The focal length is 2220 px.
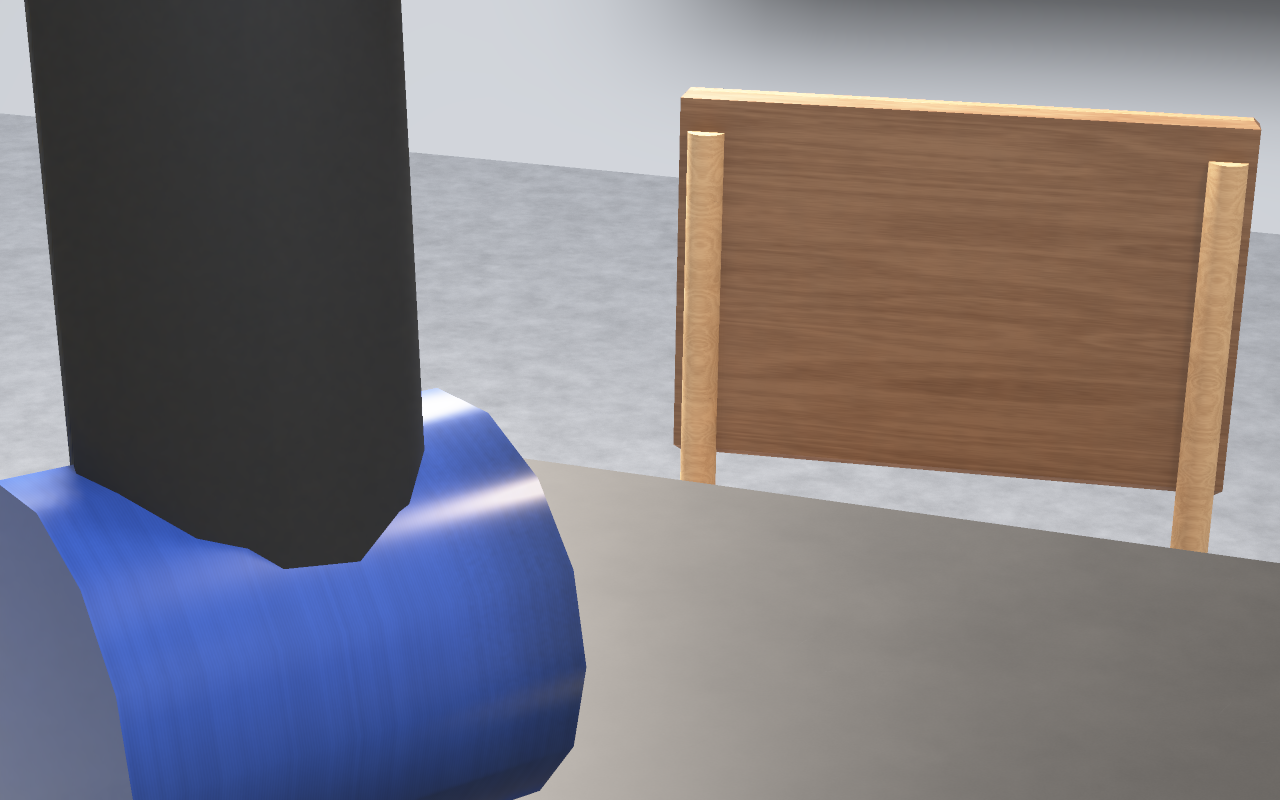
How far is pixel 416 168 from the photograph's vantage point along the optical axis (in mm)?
5109

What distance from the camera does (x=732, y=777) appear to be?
818 millimetres

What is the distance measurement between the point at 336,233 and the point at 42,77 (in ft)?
0.232

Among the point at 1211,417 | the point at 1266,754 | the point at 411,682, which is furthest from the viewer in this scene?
the point at 1211,417

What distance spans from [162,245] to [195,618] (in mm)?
80

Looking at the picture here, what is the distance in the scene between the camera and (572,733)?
537 mm

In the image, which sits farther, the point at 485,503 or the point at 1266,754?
the point at 1266,754

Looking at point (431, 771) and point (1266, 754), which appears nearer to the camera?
point (431, 771)

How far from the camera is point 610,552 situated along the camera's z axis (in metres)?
1.016

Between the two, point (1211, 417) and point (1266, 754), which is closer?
point (1266, 754)

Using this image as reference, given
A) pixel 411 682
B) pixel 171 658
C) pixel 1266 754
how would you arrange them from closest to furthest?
pixel 171 658, pixel 411 682, pixel 1266 754

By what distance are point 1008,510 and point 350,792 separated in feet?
8.938

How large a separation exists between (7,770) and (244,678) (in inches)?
3.44

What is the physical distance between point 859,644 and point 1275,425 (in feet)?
9.016

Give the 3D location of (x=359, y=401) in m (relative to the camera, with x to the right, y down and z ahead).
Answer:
(-0.062, 0.000, 0.491)

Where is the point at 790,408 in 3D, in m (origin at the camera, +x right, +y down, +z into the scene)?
(0.116, 0.007, 1.717)

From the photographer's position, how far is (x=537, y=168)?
201.84 inches

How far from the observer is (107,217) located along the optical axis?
0.470 metres

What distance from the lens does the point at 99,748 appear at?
47.3 cm

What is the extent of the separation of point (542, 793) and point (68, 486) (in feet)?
1.141

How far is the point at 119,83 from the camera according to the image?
1.509ft

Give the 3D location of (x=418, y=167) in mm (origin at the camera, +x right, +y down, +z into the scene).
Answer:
(-510, -536, 5119)

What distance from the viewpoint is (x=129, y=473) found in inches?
19.13
